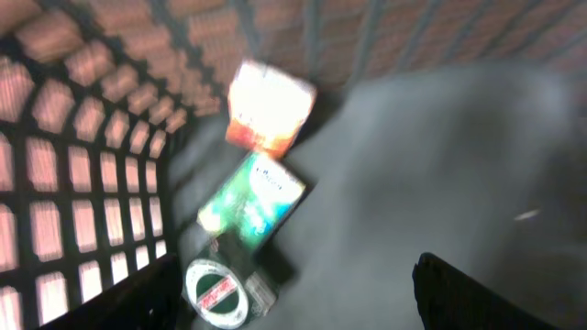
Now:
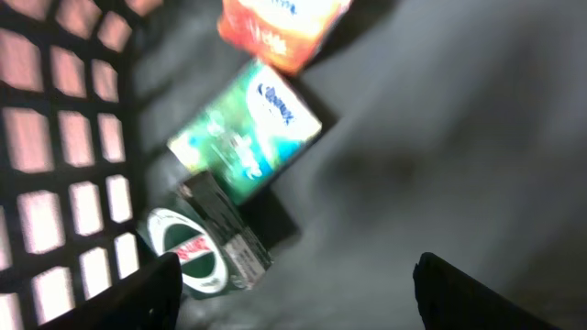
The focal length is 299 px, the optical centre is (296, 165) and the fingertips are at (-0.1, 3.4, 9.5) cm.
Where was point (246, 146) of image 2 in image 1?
[252, 211]
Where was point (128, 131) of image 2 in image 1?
[164, 212]
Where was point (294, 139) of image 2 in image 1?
[286, 202]
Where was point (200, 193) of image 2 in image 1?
[225, 245]
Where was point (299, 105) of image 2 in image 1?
[287, 176]
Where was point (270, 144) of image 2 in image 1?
[269, 207]
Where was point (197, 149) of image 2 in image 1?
[218, 217]
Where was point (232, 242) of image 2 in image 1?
[251, 277]
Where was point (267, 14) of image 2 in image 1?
[258, 123]
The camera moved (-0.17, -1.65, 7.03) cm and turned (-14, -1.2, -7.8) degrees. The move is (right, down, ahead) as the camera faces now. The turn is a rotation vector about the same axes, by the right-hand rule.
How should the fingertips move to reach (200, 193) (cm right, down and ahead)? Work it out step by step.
In image 1: (225, 245)
Lens distortion: small
With the camera's turn undone = (225, 245) rotated by (14, 1.2, 7.8) degrees = (229, 161)
Shift in y = 161 - 193 = -32 px
Pixels from centre = 161 - 165 = -4 px
Depth = (focal length * move down - pixels from centre * move ahead) / shift = (299 * (-1.65) - (-4) * 7.03) / (-32) = (-493.35 - (-28.12)) / (-32) = -465.23 / (-32) = 14.5 cm
Right of the camera = (x - centre x) * depth / focal length = (200 - 296) * 14.5 / 299 = -4.7 cm
Down from the camera = (y - centre y) * depth / focal length = (193 - 165) * 14.5 / 299 = 1.4 cm
Offset = (right, down, depth) - fingertips = (-4.7, 1.4, 14.5) - (-0.1, 3.4, 9.5) = (-4.6, -2.0, 5.0) cm
Is that point where the fingertips would close? no
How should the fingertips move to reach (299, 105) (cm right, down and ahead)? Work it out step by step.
In image 1: (287, 176)
Lens distortion: small
With the camera's turn undone = (287, 176) rotated by (14, 1.2, 7.8) degrees = (297, 101)
Shift in y = 101 - 105 = -4 px, too small to triangulate
Depth: about 16.2 cm
Right of the camera = (x - centre x) * depth / focal length = (299 - 296) * 16.2 / 299 = 0.2 cm
Down from the camera = (y - centre y) * depth / focal length = (105 - 165) * 16.2 / 299 = -3.3 cm
Offset = (right, down, depth) - fingertips = (0.2, -3.3, 16.2) - (-0.1, 3.4, 9.5) = (0.3, -6.7, 6.7) cm
Is that point where the fingertips would close? no
